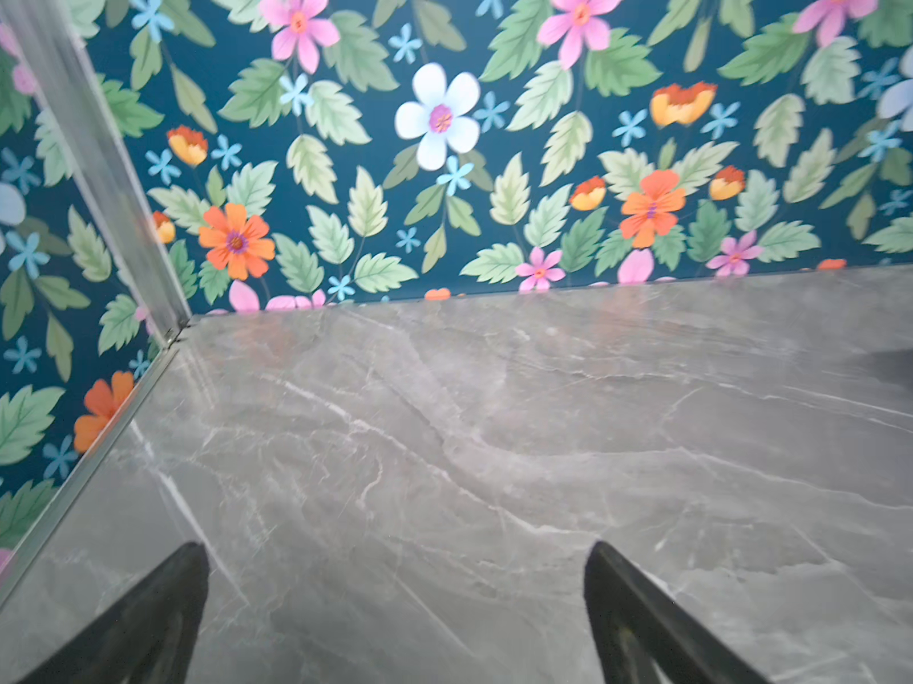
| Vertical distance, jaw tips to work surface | 5.5 inches |
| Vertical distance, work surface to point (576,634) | 0.0 inches |
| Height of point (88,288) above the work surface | 3.3 inches |
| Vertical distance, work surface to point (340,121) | 7.4 inches |
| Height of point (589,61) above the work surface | 8.6 inches |
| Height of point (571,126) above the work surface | 6.6 inches |
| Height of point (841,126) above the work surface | 5.7 inches |
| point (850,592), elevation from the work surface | 0.0 inches |
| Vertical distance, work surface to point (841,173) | 3.9 inches |
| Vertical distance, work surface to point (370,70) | 8.9 inches |
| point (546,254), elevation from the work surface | 1.2 inches |
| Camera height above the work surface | 9.2 inches |
